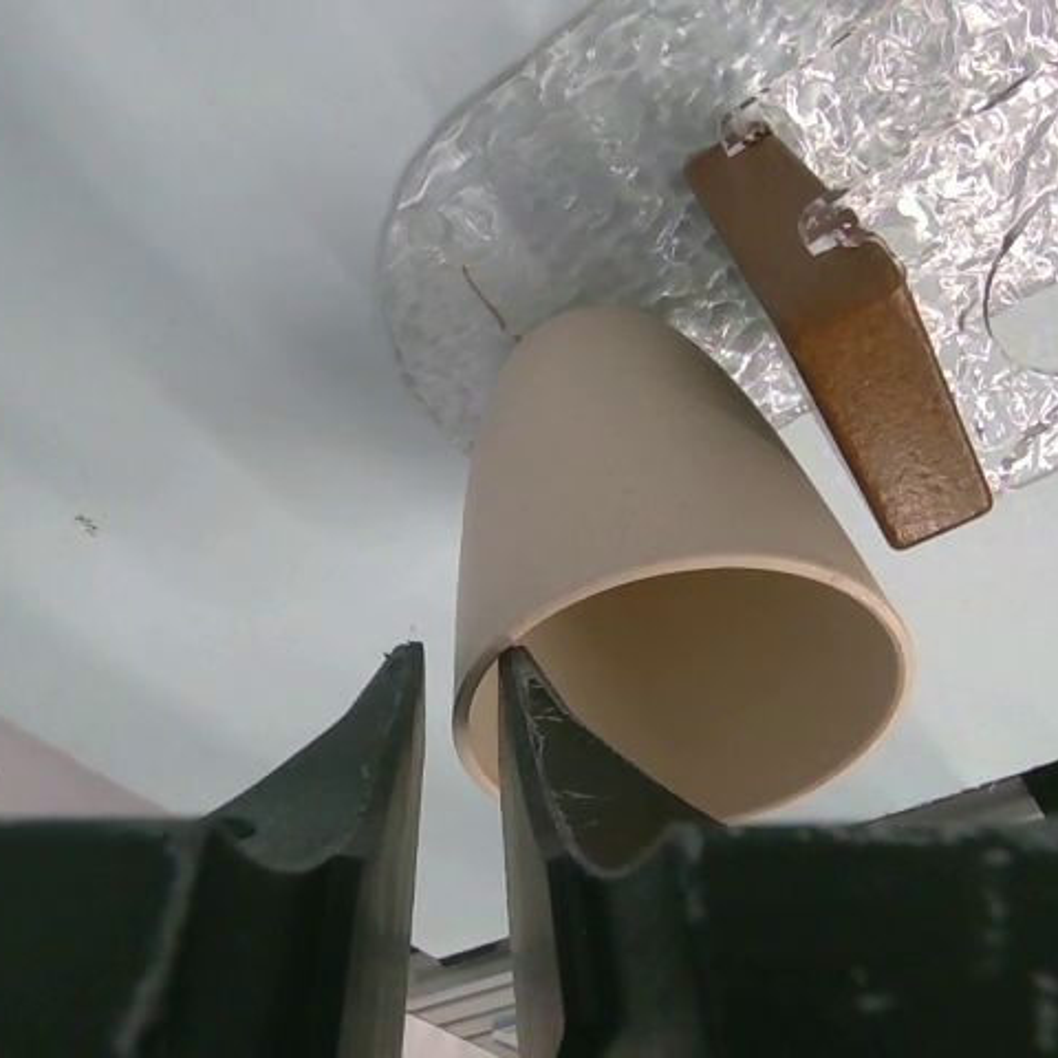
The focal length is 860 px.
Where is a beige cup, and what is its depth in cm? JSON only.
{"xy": [651, 541], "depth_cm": 13.0}
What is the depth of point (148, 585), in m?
0.274
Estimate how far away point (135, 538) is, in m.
0.261
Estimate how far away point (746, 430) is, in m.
0.157
